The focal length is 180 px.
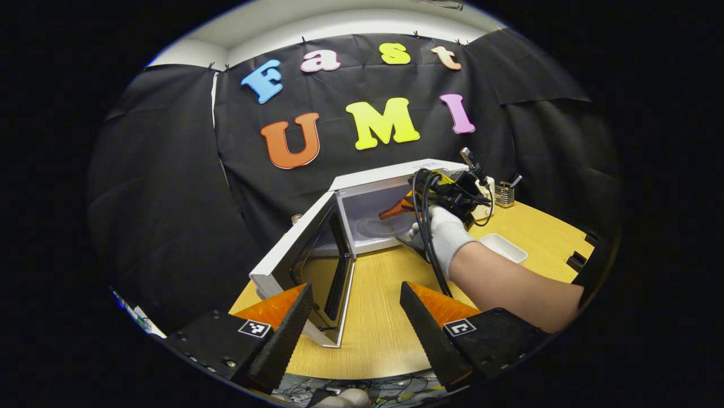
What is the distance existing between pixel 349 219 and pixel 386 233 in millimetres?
126

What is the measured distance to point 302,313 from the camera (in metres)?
0.112

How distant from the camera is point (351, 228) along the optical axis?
541 mm

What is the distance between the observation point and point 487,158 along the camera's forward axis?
801 mm

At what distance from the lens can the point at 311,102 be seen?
72.9cm

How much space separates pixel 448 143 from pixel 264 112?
97.0 centimetres

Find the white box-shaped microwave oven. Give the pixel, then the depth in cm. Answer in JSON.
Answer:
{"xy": [369, 204], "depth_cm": 66.4}

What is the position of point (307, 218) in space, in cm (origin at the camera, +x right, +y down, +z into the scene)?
(-8.5, 2.1, 28.7)

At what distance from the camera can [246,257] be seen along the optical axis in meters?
0.760

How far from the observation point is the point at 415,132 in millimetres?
822

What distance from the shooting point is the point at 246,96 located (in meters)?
0.640

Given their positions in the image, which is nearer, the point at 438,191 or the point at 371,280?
the point at 438,191

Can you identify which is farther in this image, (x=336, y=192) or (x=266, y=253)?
(x=266, y=253)

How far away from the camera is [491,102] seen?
0.664 meters

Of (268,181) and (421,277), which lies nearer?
(421,277)

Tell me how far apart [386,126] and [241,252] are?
1018mm

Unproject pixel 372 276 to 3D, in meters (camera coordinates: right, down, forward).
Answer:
(0.031, 0.196, 0.421)

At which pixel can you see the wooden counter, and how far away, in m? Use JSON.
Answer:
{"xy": [379, 323], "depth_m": 0.276}

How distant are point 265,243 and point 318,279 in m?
0.758
